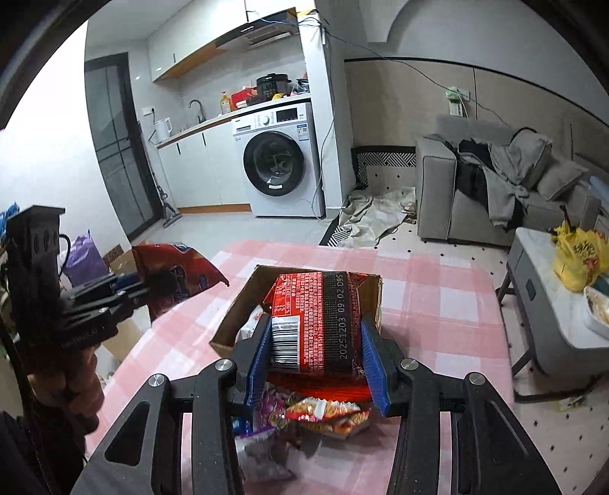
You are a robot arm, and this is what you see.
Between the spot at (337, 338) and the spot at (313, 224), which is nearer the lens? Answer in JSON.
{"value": "spot at (337, 338)"}
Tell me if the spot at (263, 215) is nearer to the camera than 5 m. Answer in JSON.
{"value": true}
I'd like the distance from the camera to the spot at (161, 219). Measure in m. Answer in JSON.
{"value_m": 2.67}
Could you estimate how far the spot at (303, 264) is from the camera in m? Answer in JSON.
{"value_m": 0.64}
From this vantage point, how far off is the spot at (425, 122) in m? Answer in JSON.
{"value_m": 1.74}
